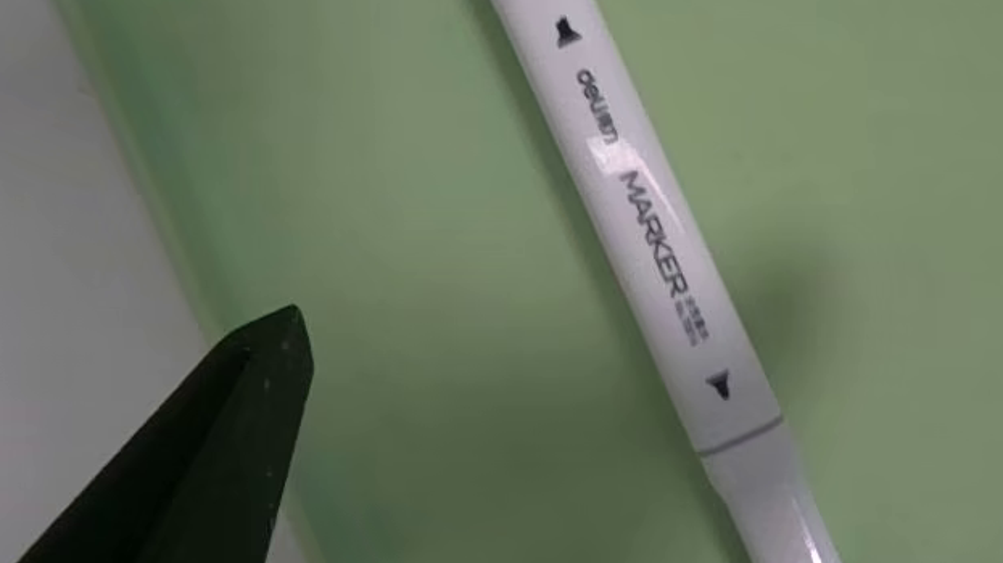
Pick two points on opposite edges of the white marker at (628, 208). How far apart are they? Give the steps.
Actual span ≈ 1.5 cm
Opposite edges: (595, 224), (678, 186)
Span in the image = √((678 - 595)² + (224 - 186)²) = 91 px
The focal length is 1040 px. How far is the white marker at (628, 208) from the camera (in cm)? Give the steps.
Depth = focal length · actual span / span in the image = 1040 · 1.5 / 91 = 17.1 cm
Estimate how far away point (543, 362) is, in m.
0.185
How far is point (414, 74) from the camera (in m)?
0.182
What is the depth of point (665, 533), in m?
0.186
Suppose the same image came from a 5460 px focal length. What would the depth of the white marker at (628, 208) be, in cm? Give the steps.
Depth = focal length · actual span / span in the image = 5460 · 1.5 / 91 = 90.0 cm
